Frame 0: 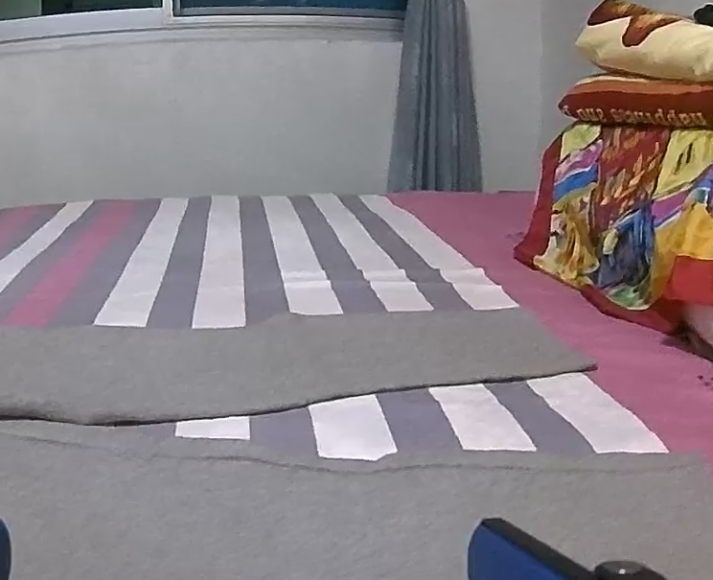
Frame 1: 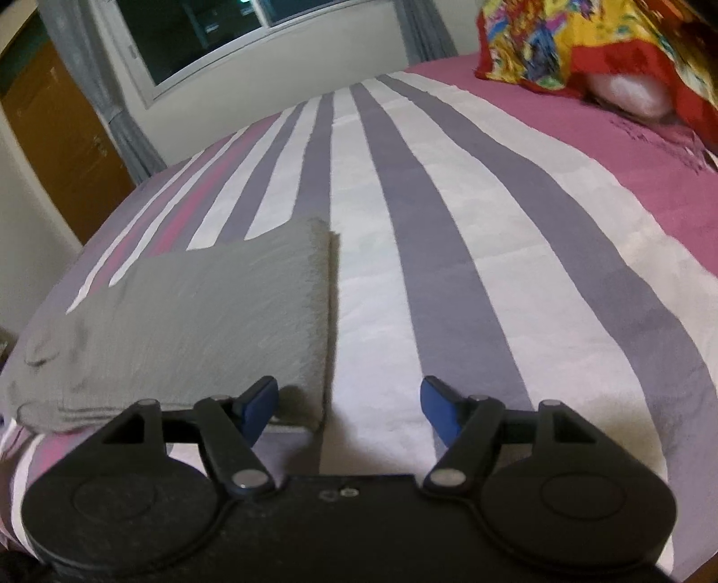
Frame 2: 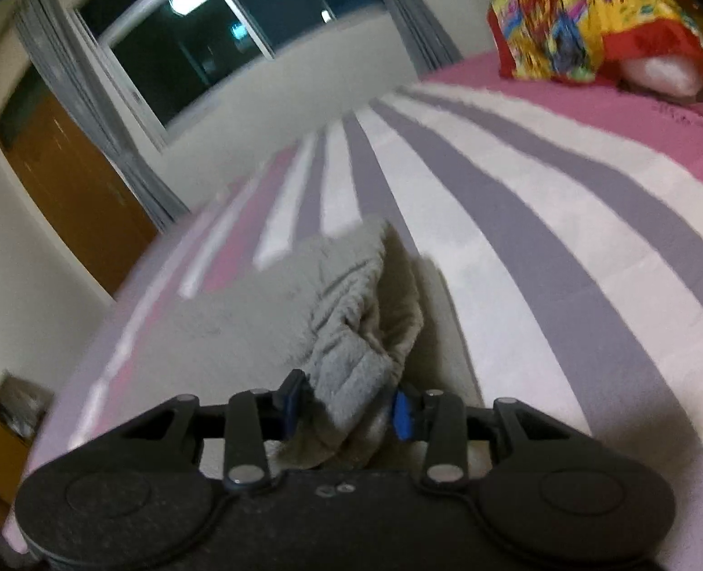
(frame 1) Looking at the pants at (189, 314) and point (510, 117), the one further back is point (510, 117).
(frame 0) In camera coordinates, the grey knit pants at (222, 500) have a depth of 42.3 cm.
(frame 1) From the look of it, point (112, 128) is 138.8 cm from the camera.
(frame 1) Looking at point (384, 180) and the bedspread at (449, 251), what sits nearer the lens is the bedspread at (449, 251).
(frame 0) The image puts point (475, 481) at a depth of 46.1 cm.
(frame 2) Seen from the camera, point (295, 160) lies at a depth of 91.0 cm.
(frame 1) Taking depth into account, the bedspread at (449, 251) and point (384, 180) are 14.6 cm apart.
